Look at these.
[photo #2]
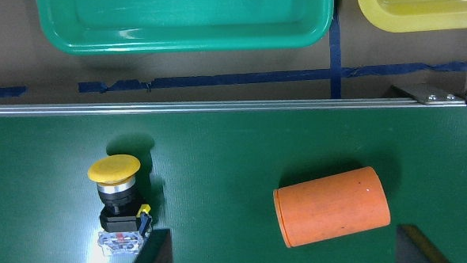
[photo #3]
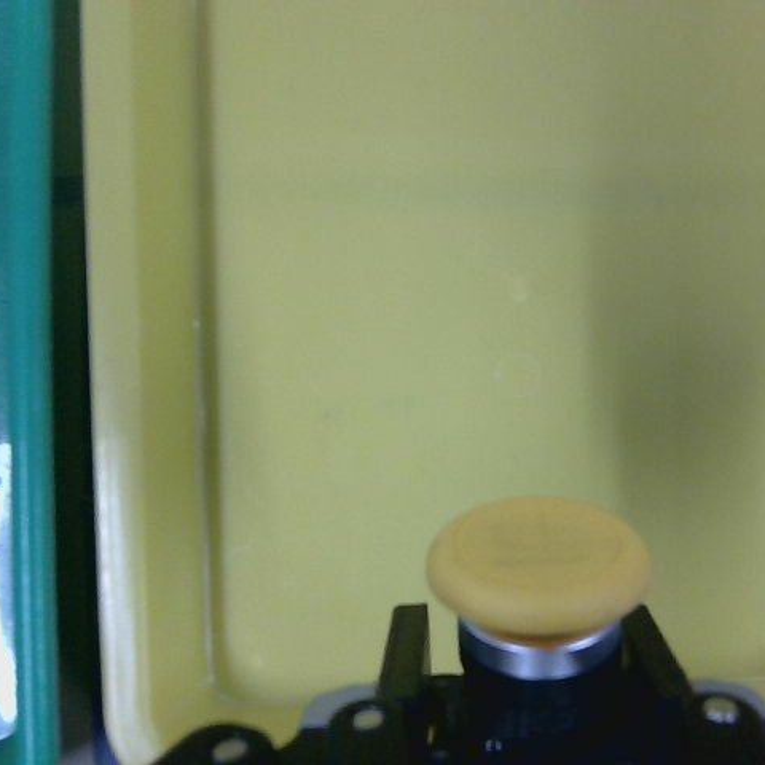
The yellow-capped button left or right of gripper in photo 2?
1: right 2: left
2: left
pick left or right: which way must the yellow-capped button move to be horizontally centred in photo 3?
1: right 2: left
2: left
